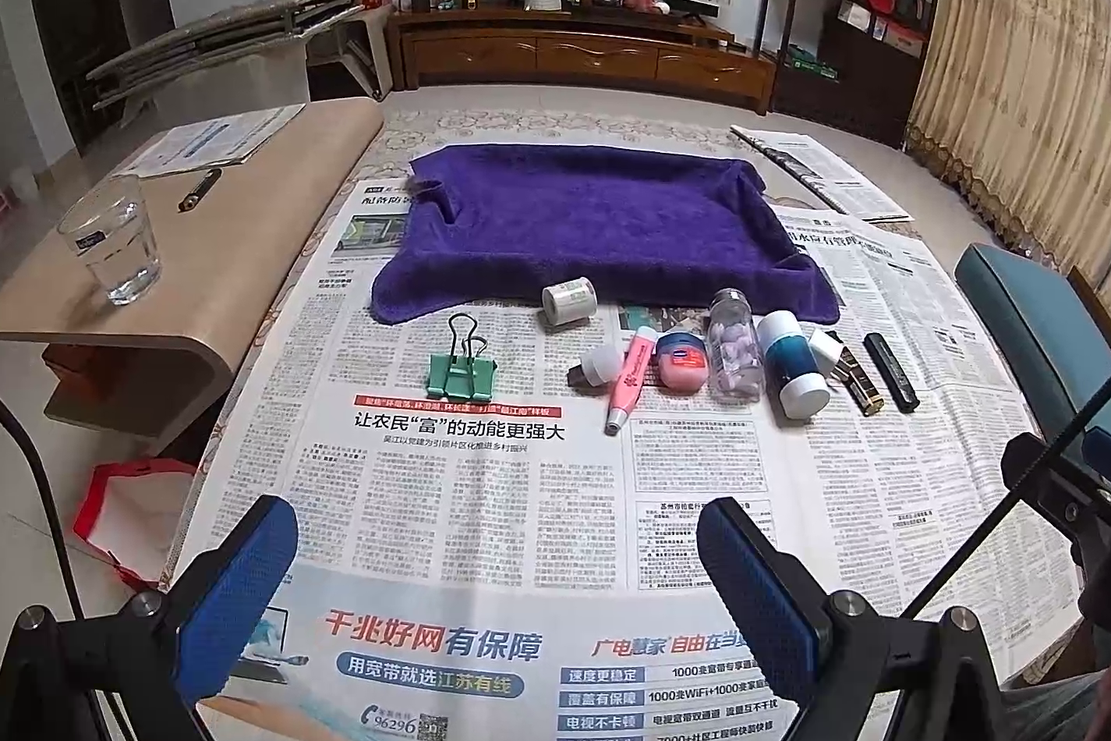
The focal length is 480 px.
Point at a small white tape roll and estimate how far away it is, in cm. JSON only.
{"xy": [572, 299], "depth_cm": 33.4}
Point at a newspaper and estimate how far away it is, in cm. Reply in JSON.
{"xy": [498, 622], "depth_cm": 21.8}
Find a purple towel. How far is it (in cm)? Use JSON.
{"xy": [503, 218], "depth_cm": 43.9}
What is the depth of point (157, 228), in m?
0.391
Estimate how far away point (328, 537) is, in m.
0.248
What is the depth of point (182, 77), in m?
1.109
